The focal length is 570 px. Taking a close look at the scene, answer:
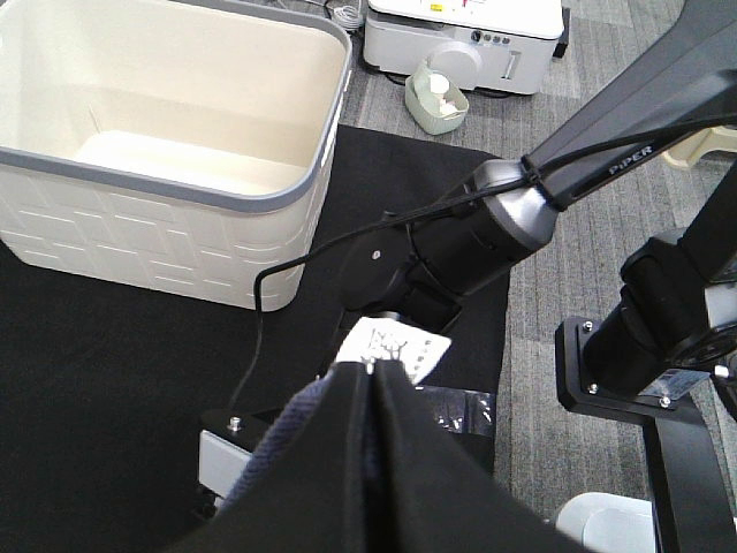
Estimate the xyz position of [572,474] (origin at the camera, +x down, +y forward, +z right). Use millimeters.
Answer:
(477, 1227, 442)

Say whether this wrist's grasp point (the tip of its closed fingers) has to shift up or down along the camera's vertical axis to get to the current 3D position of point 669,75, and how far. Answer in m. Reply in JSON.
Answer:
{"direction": "up", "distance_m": 0.122}

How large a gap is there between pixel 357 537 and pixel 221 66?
2.086 feet

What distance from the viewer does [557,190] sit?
1.099 ft

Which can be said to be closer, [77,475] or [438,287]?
[438,287]

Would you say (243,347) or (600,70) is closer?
(243,347)

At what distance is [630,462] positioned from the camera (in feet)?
4.113

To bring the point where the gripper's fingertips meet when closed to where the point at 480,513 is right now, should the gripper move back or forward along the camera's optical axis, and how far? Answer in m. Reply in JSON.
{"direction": "back", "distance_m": 0.054}

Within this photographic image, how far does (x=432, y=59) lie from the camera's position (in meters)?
1.832

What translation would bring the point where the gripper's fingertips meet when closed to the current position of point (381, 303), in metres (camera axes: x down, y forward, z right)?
(0.004, 0.263, 0.010)

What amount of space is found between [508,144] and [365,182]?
1.235 m

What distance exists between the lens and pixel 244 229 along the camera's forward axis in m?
0.472

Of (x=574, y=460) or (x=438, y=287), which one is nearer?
(x=438, y=287)

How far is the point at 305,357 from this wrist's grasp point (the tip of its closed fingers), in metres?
0.474

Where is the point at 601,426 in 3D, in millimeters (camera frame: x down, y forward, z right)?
(396, 1294, 531)

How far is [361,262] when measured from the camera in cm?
40.7

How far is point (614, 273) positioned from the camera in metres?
1.546

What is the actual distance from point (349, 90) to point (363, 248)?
1606 millimetres

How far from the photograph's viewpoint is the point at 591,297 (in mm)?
1494

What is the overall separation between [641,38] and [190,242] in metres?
2.290

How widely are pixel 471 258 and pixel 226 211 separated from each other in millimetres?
207

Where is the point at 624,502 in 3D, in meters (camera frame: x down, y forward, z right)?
(0.314, 0.716, 0.322)

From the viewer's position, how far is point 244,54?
2.016ft

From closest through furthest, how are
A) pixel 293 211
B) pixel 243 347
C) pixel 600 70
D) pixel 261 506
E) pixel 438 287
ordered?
pixel 261 506 → pixel 438 287 → pixel 293 211 → pixel 243 347 → pixel 600 70

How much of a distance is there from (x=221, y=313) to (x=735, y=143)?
176.8cm

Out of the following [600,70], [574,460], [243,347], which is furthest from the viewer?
[600,70]

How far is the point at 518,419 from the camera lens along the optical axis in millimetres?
1287
